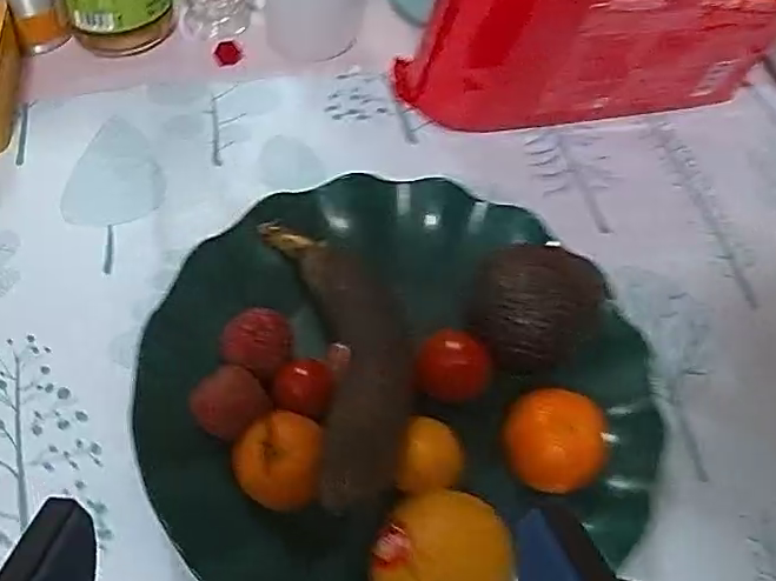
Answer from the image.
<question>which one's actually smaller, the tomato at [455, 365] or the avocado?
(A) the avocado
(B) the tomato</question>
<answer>(B) the tomato</answer>
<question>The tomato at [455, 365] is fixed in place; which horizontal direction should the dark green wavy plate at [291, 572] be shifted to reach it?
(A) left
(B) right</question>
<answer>(B) right</answer>
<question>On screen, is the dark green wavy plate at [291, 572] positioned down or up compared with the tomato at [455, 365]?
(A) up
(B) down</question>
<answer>(B) down</answer>
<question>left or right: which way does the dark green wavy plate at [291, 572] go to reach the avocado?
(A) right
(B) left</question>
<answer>(A) right</answer>
